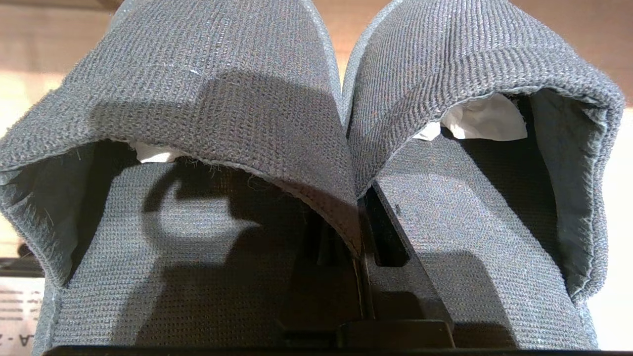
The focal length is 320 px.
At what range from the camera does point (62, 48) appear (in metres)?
0.583

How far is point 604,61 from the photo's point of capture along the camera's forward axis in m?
0.578

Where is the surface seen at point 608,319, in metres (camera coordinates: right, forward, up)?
(0.539, 0.591, -0.262)

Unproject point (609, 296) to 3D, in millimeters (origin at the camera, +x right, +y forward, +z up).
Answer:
(538, 587, -219)

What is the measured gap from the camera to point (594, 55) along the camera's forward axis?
578 mm

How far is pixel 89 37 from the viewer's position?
0.582 m

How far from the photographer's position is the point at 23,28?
1.911 ft

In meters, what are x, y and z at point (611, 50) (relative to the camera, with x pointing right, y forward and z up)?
(0.532, 0.578, 0.233)

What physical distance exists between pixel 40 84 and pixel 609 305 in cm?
112.6

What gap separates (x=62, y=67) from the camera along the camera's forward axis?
583 millimetres

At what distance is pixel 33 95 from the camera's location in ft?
1.916

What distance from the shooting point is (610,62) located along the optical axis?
578 millimetres

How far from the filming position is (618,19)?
22.71 inches
